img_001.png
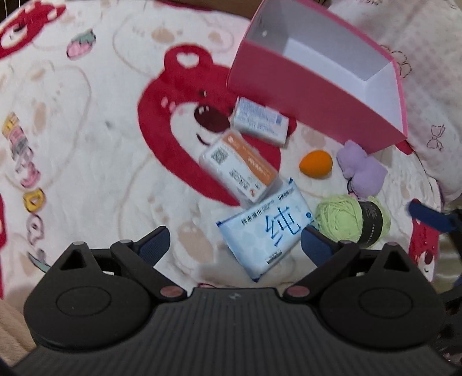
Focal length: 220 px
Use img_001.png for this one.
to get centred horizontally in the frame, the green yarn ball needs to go left.
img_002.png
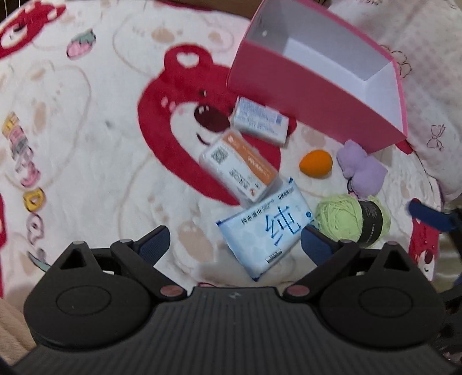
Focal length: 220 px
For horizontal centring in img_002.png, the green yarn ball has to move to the left.
